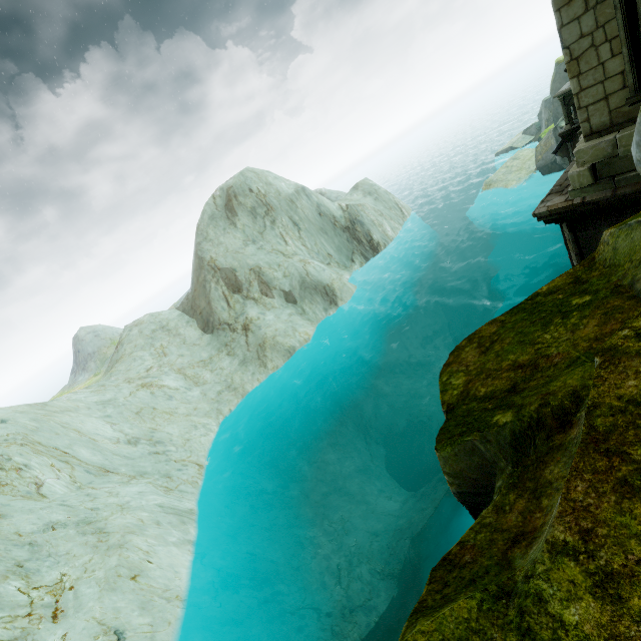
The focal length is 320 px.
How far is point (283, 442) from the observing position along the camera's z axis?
67.1ft

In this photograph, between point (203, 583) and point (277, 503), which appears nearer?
point (203, 583)

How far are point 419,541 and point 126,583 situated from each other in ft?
34.9

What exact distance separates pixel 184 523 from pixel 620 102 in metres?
19.0

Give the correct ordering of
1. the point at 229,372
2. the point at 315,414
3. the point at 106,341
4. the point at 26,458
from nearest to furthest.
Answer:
the point at 26,458
the point at 315,414
the point at 229,372
the point at 106,341

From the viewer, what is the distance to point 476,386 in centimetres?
539

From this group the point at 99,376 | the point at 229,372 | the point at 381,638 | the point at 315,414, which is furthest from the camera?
the point at 99,376

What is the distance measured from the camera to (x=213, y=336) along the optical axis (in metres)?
26.0

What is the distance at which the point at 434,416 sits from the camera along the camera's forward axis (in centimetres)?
1888

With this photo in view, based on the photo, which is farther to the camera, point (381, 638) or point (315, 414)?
point (315, 414)

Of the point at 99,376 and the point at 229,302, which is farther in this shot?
the point at 99,376

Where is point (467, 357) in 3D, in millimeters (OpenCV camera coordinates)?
(2972, 741, 6492)

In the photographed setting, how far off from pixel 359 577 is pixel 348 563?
2.59ft

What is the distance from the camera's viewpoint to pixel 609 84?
6.41 m

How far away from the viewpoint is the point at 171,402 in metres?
20.8

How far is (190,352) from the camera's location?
83.7 ft

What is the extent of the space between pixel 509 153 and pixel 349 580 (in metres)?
43.8

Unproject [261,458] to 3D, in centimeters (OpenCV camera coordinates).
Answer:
(-354, 833, 1938)

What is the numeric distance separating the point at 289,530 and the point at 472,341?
1371 cm

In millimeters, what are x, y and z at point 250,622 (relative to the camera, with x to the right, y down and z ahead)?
(-2474, 10732, 11391)

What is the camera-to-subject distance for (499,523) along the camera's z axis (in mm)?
3426

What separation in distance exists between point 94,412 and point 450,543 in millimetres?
18515

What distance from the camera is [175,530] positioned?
13.1 metres
